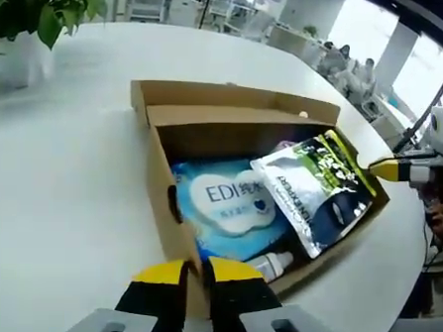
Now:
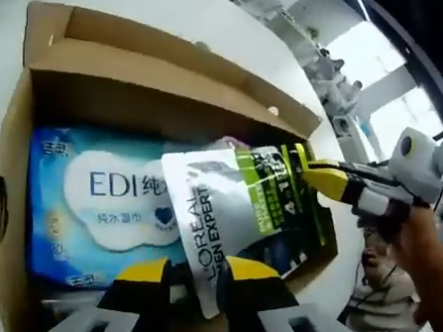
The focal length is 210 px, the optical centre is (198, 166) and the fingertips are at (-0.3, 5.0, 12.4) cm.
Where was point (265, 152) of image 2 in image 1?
[309, 142]
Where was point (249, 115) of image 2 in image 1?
[289, 122]
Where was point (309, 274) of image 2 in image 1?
[370, 216]
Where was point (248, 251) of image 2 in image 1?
[322, 207]
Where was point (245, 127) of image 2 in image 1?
[290, 131]
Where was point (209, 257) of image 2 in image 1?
[300, 217]
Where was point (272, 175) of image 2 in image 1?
[319, 157]
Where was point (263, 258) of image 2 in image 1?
[333, 211]
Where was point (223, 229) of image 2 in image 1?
[302, 198]
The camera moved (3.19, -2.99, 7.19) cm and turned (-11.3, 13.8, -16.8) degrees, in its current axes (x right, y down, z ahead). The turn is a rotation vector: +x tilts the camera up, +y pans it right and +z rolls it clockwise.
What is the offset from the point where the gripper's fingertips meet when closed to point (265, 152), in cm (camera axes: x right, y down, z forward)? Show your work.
In image 1: (309, 142)
Lens distortion: too large to triangulate
Estimated depth ≈ 18.8 cm
Right of the camera ≈ 6.2 cm
Down from the camera ≈ -1.3 cm
Offset = (right, down, depth) - fingertips = (6.2, -1.3, 18.8) - (-0.3, 5.0, 12.4) = (6.5, -6.3, 6.4) cm
Between the fingers? no
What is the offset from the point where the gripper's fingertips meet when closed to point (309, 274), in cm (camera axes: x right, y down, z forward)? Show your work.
In image 1: (370, 216)
Lens distortion: too large to triangulate
Estimated depth ≈ 16.3 cm
Right of the camera ≈ 10.8 cm
Down from the camera ≈ 10.4 cm
Offset = (right, down, depth) - fingertips = (10.8, 10.4, 16.3) - (-0.3, 5.0, 12.4) = (11.1, 5.4, 3.9) cm
Between the fingers? no
